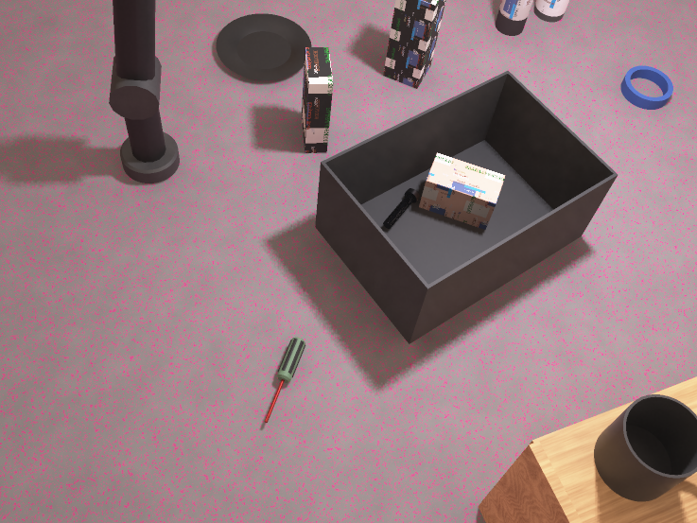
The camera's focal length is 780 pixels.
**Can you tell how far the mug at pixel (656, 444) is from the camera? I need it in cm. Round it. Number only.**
88

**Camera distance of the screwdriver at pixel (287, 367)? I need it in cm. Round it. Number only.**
115

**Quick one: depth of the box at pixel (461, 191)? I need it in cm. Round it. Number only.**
128

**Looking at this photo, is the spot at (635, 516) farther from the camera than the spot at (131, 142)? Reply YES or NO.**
NO.

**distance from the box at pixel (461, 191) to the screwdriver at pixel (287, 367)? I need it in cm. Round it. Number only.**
41

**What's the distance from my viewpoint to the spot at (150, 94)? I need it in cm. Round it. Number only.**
116

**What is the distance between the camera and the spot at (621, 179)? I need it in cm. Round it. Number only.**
143

